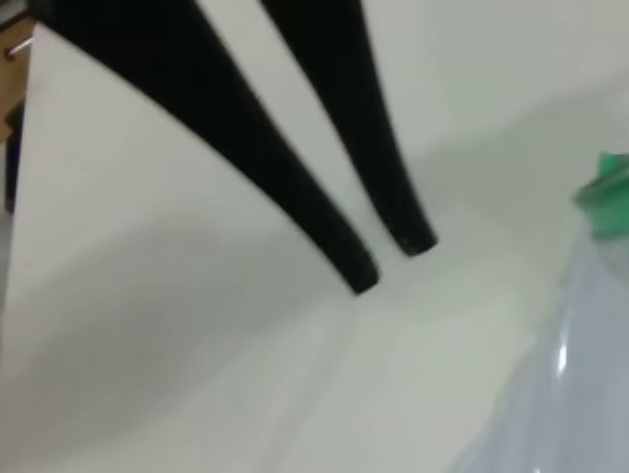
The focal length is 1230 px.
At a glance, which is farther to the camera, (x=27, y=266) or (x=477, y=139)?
(x=27, y=266)

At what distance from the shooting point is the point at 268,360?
0.449 m

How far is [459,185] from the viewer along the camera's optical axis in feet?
1.464

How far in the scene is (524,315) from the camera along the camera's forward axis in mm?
390

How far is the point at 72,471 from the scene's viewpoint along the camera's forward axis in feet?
1.572

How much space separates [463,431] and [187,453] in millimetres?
116

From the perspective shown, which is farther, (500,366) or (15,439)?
(15,439)

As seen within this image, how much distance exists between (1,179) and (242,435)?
0.837m

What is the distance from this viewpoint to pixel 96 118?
62.2 cm

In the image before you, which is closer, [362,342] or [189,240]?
[362,342]

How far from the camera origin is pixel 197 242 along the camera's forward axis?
1.687 feet

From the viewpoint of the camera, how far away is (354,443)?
402 mm

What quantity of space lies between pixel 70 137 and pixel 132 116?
0.042 meters

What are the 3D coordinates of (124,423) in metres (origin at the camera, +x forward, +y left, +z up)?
(0.477, 0.072, -0.072)

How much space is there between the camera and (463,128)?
462 millimetres

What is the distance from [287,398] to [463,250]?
0.081 metres

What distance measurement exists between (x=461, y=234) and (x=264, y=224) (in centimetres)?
9.6

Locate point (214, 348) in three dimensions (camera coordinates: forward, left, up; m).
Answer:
(0.471, 0.038, -0.042)

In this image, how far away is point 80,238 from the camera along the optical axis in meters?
0.566

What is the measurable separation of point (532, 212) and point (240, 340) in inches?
4.82

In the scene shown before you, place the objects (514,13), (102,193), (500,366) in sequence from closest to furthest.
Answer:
(500,366), (514,13), (102,193)

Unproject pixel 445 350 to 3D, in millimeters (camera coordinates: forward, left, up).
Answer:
(402, -43, -37)

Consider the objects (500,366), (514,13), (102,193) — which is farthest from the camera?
(102,193)
